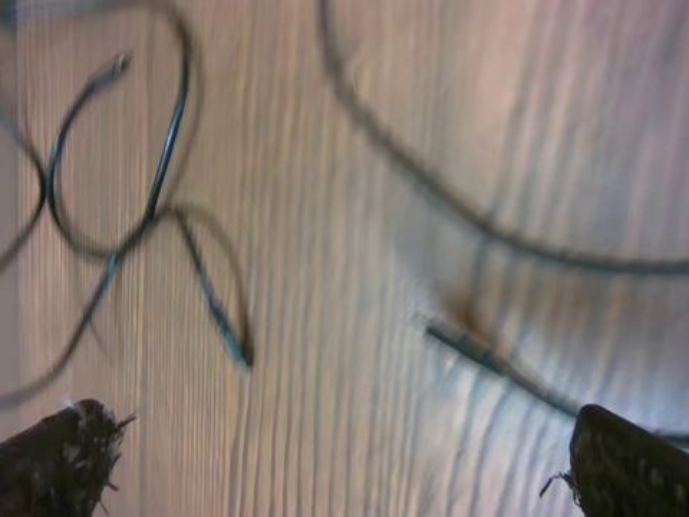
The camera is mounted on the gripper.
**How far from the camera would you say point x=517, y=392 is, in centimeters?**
Roughly 18.9 cm.

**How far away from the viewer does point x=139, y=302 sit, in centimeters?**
Roughly 31.3 cm.

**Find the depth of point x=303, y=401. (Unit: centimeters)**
Roughly 24.7 cm.

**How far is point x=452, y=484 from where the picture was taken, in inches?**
Roughly 8.1 in.

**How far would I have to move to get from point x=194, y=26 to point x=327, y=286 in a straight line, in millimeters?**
Roughly 175 mm.

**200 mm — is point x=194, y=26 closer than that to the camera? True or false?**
False.

